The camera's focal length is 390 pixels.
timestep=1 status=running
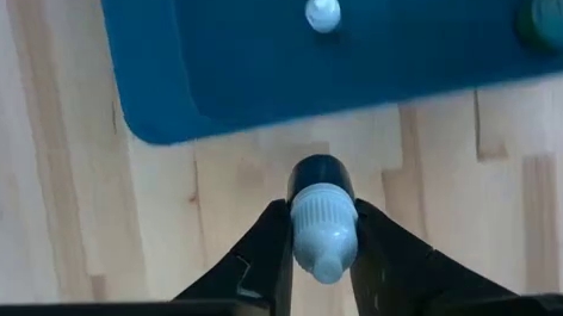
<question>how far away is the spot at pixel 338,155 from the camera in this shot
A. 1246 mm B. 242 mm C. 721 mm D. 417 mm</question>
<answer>B. 242 mm</answer>
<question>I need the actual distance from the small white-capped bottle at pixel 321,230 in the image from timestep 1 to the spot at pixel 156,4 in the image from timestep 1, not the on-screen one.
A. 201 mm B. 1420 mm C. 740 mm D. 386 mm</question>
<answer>A. 201 mm</answer>
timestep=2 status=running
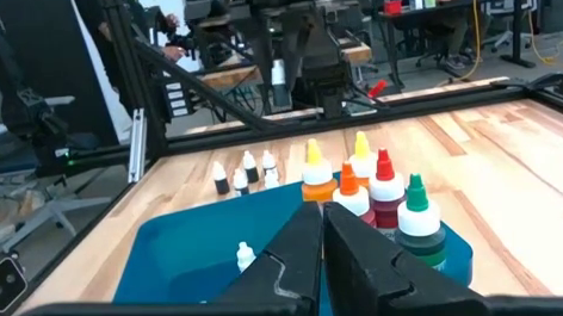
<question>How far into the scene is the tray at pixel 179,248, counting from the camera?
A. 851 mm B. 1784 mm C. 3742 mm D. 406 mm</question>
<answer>D. 406 mm</answer>
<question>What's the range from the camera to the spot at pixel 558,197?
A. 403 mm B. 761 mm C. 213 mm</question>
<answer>A. 403 mm</answer>
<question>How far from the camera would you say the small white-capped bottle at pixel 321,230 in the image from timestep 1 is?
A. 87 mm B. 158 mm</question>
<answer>A. 87 mm</answer>
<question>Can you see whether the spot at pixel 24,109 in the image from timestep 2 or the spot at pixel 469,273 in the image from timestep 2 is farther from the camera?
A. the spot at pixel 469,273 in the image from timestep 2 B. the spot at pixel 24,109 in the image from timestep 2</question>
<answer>B. the spot at pixel 24,109 in the image from timestep 2</answer>
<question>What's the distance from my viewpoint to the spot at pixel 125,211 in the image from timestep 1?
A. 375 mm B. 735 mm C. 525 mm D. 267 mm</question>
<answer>D. 267 mm</answer>
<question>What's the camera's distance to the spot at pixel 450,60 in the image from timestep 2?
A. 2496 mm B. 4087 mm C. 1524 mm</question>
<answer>B. 4087 mm</answer>
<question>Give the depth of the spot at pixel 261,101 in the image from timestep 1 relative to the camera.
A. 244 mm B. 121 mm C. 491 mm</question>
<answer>A. 244 mm</answer>
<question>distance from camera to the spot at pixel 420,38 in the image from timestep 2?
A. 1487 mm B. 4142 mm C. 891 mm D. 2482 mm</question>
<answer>B. 4142 mm</answer>
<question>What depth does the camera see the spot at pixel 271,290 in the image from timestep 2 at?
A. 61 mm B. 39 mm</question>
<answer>A. 61 mm</answer>
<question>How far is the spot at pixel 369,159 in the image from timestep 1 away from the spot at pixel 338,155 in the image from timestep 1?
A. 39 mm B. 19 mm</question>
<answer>B. 19 mm</answer>
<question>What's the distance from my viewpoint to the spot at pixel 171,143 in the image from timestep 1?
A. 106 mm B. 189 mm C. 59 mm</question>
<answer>B. 189 mm</answer>
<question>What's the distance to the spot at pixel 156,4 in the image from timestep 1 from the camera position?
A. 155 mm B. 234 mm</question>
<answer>B. 234 mm</answer>
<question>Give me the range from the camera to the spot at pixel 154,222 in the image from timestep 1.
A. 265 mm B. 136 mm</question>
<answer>A. 265 mm</answer>
